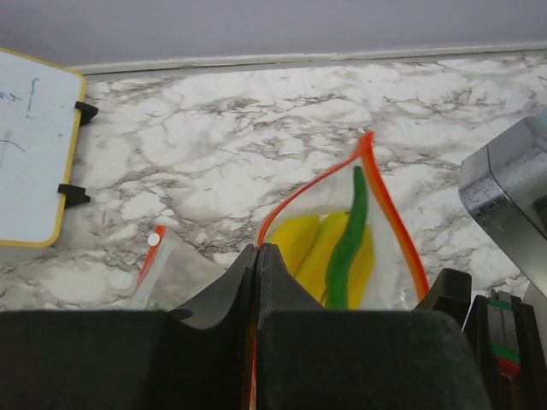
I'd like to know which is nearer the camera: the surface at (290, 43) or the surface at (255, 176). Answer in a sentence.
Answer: I'd say the surface at (255, 176).
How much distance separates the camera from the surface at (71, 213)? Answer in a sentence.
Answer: It's 45 centimeters away.
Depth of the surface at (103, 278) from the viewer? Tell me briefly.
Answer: Depth: 41 centimeters.
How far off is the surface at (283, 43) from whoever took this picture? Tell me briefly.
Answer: Approximately 58 centimeters.
